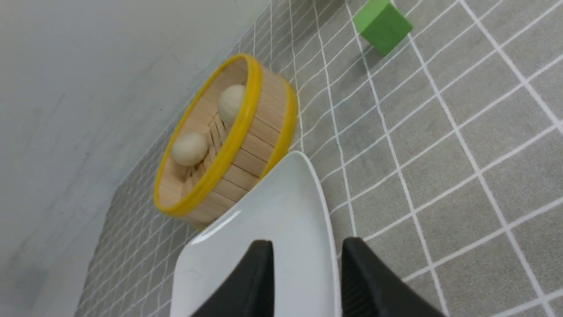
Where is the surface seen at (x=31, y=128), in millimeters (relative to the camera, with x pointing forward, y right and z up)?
(925, -596, 87)

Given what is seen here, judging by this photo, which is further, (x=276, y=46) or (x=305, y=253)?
(x=276, y=46)

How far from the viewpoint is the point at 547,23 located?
0.822ft

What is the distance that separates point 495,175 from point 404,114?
101mm

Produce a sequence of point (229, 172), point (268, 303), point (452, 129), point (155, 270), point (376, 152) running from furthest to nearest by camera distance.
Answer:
point (155, 270) > point (229, 172) > point (376, 152) > point (452, 129) > point (268, 303)

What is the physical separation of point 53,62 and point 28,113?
0.157 metres

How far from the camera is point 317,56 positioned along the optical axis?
0.489m

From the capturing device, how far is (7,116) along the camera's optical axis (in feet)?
2.932

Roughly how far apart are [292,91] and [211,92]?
0.500 feet

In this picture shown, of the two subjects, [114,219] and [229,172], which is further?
[114,219]

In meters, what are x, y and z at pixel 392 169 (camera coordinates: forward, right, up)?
(0.300, 0.077, -0.003)

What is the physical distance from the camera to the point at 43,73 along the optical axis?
2.758ft

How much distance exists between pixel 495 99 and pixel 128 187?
35.95 inches

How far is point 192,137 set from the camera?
555mm

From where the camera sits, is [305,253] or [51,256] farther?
[51,256]

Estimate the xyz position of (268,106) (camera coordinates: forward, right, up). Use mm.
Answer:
(438, -23, 65)

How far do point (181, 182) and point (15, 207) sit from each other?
79.9 cm

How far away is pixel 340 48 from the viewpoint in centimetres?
45.2

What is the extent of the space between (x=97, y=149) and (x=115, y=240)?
262 mm

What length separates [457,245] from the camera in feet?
0.758

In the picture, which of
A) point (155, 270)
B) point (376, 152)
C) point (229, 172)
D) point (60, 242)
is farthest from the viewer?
point (60, 242)

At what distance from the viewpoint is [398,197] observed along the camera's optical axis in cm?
28.3

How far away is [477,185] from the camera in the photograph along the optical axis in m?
0.239
